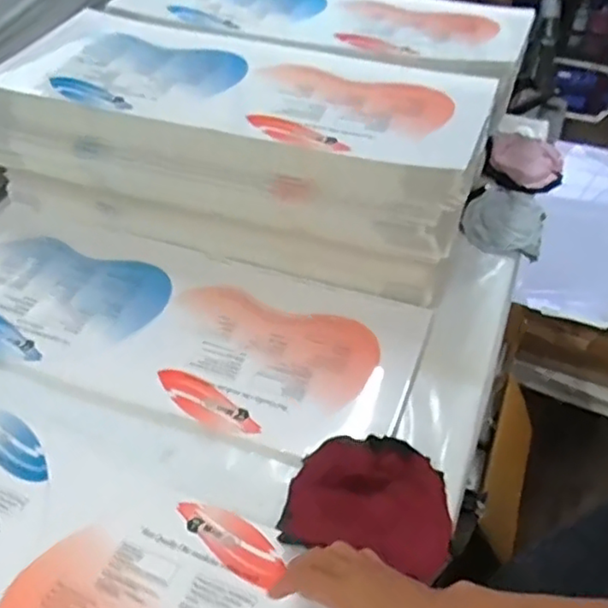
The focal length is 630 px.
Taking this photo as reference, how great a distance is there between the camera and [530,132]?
1220 millimetres

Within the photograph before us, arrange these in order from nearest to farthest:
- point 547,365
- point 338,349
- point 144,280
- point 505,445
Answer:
1. point 338,349
2. point 144,280
3. point 505,445
4. point 547,365

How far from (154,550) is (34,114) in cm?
62.1

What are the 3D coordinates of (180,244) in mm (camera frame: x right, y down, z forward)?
(-184, -87, 947)

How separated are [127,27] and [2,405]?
0.644m

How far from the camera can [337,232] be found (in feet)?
2.769

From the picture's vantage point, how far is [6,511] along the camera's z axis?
26.94 inches

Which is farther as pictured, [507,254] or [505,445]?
[505,445]

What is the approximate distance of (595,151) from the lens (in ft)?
6.248

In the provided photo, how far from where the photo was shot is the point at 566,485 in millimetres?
1376

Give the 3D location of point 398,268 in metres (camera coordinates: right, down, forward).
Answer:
(0.129, -0.047, 0.851)

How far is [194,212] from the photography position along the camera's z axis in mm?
910

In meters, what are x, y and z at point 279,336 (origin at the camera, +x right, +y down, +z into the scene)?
(-0.033, 0.044, 0.841)

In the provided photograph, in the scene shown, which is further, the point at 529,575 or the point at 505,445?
the point at 505,445

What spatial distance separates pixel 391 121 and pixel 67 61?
49.6 cm

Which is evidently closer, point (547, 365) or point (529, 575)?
point (529, 575)

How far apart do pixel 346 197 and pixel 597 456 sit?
103.4 centimetres

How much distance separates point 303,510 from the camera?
0.649 meters

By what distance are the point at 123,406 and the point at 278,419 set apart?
18.7 cm

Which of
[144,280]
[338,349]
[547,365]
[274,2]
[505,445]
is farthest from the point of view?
[547,365]

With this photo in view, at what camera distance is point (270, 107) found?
872mm

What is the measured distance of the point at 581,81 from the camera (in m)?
2.582

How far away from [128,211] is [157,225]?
4.8 cm
